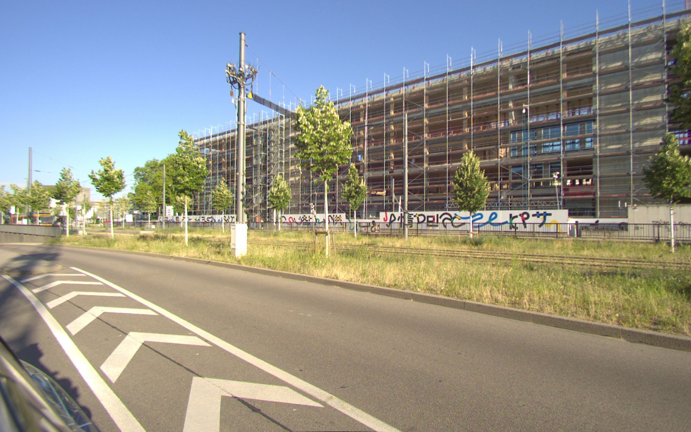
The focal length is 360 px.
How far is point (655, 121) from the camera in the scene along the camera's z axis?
34020mm

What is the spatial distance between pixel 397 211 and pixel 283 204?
786 inches

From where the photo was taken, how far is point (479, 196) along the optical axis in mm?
23859

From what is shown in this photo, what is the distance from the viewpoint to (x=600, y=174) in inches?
1440

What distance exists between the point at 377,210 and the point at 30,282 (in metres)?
46.2

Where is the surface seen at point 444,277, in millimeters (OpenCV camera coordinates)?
(2546, 1476, 8765)

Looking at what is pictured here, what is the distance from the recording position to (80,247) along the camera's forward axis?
2179cm

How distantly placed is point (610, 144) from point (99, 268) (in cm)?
4356

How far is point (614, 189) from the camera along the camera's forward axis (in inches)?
1411

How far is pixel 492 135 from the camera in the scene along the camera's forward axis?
1717 inches

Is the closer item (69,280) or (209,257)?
(69,280)

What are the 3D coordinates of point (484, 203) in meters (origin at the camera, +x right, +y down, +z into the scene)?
(9.54, -0.75, 23.70)

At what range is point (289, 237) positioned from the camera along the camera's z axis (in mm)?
33849

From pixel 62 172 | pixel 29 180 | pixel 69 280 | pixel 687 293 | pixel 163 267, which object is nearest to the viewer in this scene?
pixel 687 293

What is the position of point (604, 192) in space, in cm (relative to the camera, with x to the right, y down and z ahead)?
(2680, -225, 3639)

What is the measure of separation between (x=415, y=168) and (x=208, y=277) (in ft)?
141

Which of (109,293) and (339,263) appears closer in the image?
(109,293)

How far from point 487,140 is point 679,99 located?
41.4 meters

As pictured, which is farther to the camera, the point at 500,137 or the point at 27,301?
the point at 500,137

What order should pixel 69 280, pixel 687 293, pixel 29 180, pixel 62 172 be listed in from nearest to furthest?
pixel 687 293 → pixel 69 280 → pixel 62 172 → pixel 29 180

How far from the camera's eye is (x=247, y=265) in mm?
10855

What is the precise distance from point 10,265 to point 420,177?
156ft

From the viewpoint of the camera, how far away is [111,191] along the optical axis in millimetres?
24715
